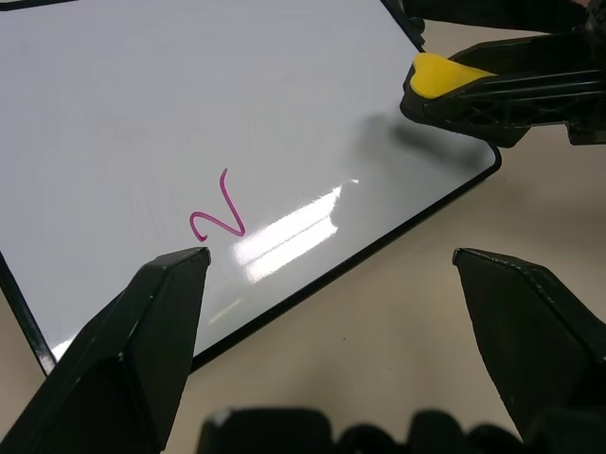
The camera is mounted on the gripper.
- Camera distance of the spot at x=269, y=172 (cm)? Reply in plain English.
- Looking through the camera, the spot at x=269, y=172 is about 20.3 cm away.
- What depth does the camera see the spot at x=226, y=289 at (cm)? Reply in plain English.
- The distance between the lens and the spot at x=226, y=289 is 17.7 cm.
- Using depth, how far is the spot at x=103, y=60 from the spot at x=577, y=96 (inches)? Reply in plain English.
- The spot at x=103, y=60 and the spot at x=577, y=96 are 8.6 in apart.
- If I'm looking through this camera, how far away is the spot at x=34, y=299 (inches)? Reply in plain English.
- The z-distance from the camera to the spot at x=34, y=299 is 5.9 in.
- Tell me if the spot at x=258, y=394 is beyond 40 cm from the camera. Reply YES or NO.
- NO
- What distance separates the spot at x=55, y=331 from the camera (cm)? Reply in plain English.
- The spot at x=55, y=331 has a depth from the camera of 14.9 cm.
